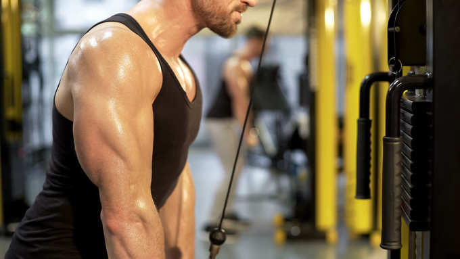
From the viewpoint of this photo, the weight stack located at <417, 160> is 177.1cm away.
